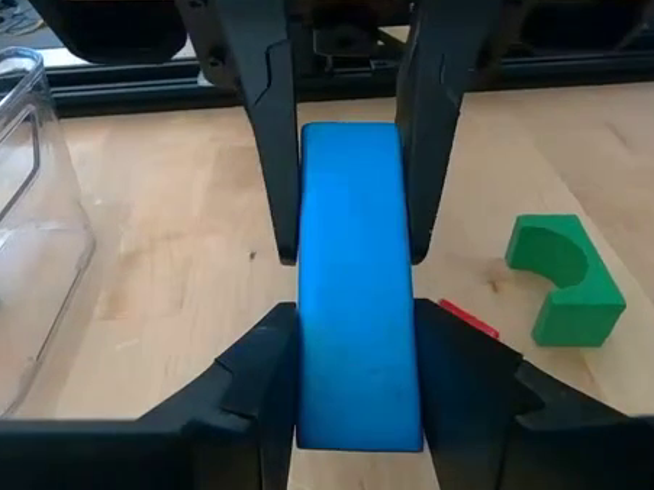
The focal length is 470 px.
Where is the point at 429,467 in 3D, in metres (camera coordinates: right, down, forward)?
(0.039, 0.085, 0.180)

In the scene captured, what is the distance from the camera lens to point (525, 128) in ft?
1.215

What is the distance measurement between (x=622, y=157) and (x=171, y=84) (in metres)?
0.362

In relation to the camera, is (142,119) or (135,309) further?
(142,119)

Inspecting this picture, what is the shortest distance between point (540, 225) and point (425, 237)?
145 millimetres

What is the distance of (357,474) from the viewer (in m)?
0.178

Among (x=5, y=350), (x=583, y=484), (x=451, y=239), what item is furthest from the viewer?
(x=451, y=239)

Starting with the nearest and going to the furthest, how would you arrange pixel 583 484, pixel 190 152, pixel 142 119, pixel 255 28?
1. pixel 583 484
2. pixel 255 28
3. pixel 190 152
4. pixel 142 119

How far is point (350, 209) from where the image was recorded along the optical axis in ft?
0.361

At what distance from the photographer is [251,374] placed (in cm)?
7.0

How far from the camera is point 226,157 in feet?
1.151

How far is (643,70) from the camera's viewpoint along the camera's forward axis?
1.377 ft

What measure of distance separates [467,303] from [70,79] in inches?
15.99

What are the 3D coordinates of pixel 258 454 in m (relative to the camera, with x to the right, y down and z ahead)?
(-0.009, 0.028, 0.061)

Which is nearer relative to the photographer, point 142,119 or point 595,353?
point 595,353

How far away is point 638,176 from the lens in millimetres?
319

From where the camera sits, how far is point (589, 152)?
0.341 m

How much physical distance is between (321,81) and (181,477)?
15.87 inches

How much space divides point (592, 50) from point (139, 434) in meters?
0.176

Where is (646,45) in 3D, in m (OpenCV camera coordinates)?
(0.290, -0.181, 0.439)

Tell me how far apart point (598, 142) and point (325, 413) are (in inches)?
13.57

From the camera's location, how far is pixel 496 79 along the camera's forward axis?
0.416 meters

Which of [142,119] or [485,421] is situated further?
[142,119]
